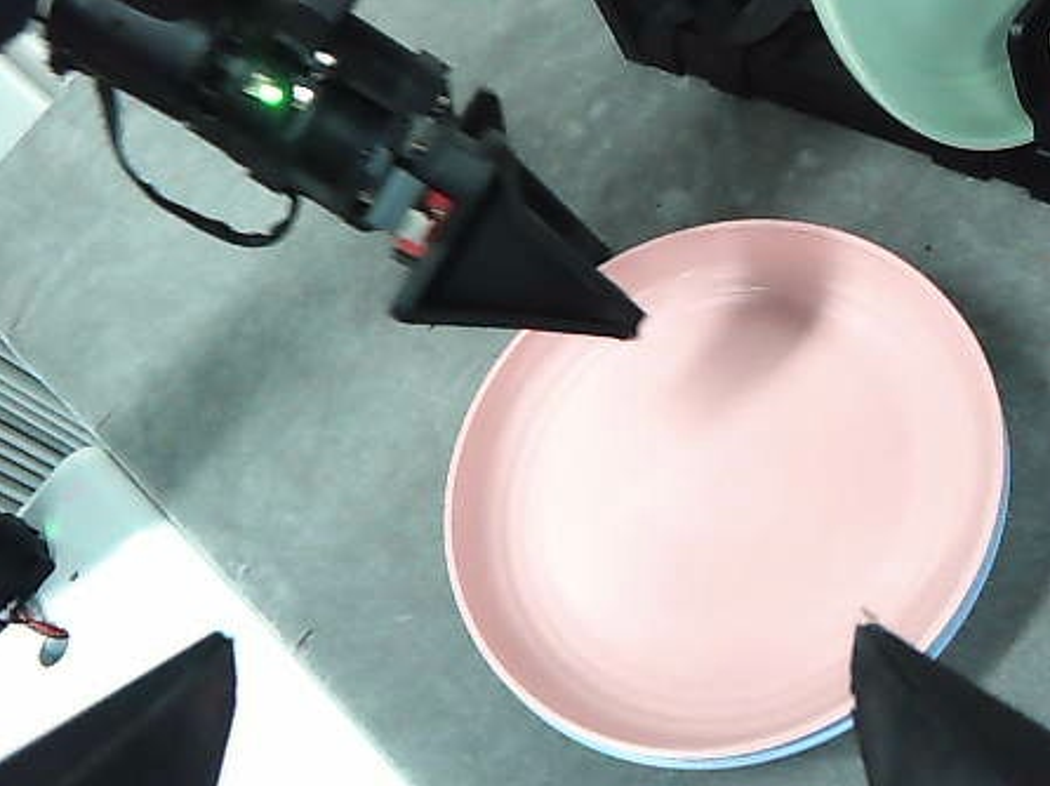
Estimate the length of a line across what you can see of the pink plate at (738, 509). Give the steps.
Physical size ≈ 20.1 cm
Edge pixels: (501, 681), (956, 308)
Size in pixels = √((956 - 501)² + (681 - 308)²) = 588 px
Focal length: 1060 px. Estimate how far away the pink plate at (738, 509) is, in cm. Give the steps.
Depth = focal length × physical size / size in pixels = 1060 × 20.1 / 588 = 36.2 cm
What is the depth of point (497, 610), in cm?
39.3
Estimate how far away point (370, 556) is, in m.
0.46
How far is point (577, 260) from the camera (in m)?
0.35
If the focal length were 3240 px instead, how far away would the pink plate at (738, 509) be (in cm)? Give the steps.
Depth = focal length × physical size / size in pixels = 3240 × 20.1 / 588 = 110.8 cm
